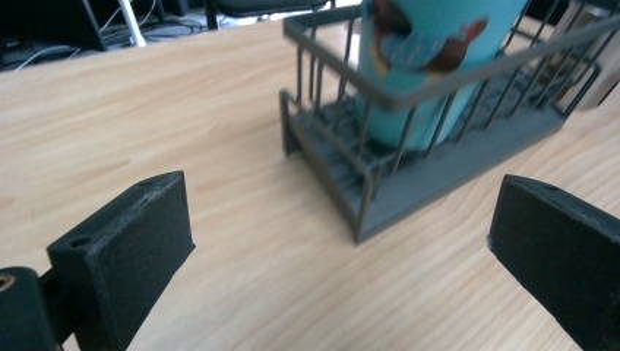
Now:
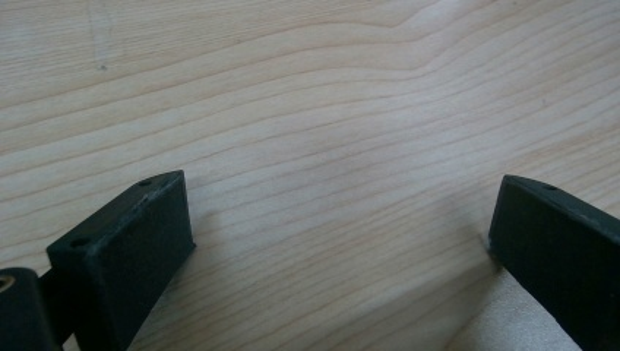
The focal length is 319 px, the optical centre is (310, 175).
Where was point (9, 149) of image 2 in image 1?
out of view
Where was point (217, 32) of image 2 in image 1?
out of view
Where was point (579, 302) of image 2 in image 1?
on the gripper
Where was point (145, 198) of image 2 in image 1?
on the gripper
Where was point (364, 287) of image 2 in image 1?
out of view
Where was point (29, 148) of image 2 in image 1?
out of view
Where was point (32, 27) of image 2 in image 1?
out of view
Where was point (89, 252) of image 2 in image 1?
on the gripper
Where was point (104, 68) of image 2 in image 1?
out of view
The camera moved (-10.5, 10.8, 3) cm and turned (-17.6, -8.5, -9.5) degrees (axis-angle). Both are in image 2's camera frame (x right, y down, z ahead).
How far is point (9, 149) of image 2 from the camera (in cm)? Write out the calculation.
Match in image 1: out of view, so can't triangulate
Estimated depth ≈ 11.2 cm
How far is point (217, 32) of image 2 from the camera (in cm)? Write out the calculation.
Match in image 1: out of view, so can't triangulate
Estimated depth ≈ 13.7 cm
